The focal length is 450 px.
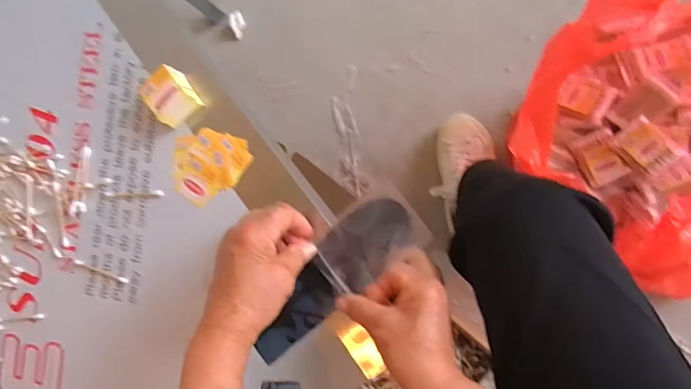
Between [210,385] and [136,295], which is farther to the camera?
[136,295]

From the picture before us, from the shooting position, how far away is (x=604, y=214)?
358 mm

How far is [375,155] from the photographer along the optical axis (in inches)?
34.50

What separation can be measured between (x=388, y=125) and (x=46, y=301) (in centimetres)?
61.0

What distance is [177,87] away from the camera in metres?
0.442

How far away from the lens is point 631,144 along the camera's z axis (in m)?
0.628

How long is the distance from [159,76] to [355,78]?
497 mm

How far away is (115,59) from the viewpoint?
492 millimetres

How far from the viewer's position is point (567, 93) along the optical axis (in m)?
0.658

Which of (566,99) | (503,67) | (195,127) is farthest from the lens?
(503,67)

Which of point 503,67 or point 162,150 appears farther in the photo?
point 503,67

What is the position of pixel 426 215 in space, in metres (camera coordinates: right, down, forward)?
(0.149, 0.038, 0.830)

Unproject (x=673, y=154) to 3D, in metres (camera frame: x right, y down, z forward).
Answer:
(0.430, -0.052, 0.591)

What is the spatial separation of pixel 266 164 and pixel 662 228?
48.1 cm

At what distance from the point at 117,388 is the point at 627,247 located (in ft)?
1.985

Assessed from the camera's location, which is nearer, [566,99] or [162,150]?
[162,150]

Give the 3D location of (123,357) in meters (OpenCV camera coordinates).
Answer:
(-0.231, 0.169, 0.468)

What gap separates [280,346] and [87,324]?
0.222 meters

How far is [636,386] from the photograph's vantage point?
33.0cm

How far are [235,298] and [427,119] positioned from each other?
60.0cm

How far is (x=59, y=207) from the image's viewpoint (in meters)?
0.494

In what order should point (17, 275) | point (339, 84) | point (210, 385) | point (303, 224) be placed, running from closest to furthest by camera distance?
1. point (210, 385)
2. point (303, 224)
3. point (17, 275)
4. point (339, 84)

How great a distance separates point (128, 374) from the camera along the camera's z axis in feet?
1.529
